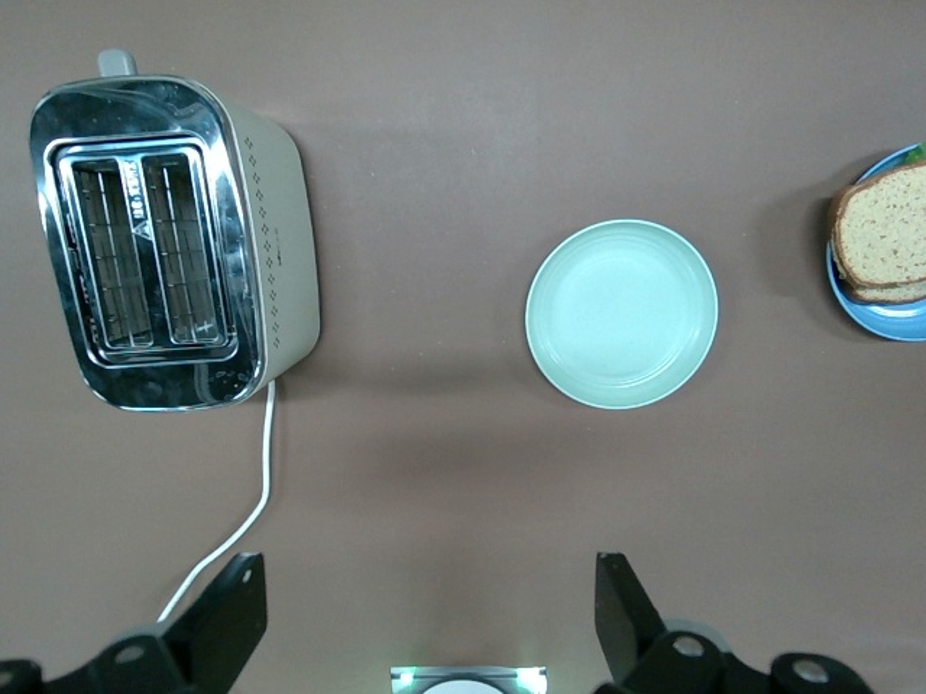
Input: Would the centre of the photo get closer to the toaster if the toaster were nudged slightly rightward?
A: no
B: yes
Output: B: yes
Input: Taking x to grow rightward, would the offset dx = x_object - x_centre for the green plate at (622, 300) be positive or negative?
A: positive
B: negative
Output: A: positive
